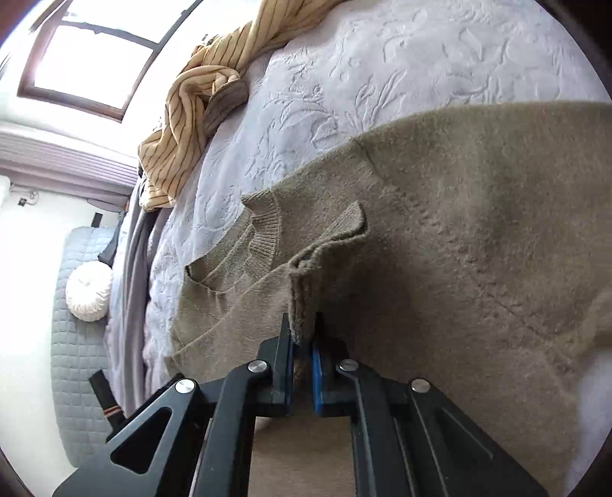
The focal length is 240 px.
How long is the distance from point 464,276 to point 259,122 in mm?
225

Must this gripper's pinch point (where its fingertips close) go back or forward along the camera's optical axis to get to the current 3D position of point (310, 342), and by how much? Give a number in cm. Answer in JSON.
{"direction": "back", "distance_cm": 3.0}

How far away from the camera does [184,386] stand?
64 millimetres

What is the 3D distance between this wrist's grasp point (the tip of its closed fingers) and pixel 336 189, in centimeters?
8.3

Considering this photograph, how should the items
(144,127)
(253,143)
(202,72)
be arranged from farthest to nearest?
(144,127)
(202,72)
(253,143)

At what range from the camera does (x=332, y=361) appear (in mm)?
82

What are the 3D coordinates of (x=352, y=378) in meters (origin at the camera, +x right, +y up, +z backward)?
(0.017, -0.039, -0.071)

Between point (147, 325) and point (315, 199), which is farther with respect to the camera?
point (147, 325)

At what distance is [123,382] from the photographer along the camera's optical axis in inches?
17.40

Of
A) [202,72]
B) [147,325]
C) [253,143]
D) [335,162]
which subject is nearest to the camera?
[335,162]

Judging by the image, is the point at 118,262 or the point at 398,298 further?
the point at 118,262

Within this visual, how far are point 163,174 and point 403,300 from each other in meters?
0.429

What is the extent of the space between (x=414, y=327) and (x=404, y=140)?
3.64 inches

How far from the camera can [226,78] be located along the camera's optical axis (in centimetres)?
25.9

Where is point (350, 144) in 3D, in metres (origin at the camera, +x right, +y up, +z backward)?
(0.031, 0.072, -0.131)

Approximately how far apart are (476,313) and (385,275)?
0.047m

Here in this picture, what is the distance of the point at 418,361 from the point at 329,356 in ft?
0.130

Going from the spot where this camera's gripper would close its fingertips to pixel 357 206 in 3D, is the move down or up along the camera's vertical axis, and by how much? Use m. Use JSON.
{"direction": "up", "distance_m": 0.065}

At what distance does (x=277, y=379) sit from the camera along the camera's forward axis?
0.073 m

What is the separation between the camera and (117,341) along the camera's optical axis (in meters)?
0.525

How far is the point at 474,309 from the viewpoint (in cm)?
7.9

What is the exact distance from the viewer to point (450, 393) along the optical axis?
0.078 metres

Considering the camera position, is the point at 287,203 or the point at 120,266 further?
the point at 120,266

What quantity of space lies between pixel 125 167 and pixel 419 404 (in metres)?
1.980

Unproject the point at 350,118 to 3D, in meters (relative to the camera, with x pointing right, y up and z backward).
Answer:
(0.035, 0.101, -0.142)

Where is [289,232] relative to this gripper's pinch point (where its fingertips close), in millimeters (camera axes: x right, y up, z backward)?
(-9, 56, -30)

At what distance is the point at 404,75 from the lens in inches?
4.42
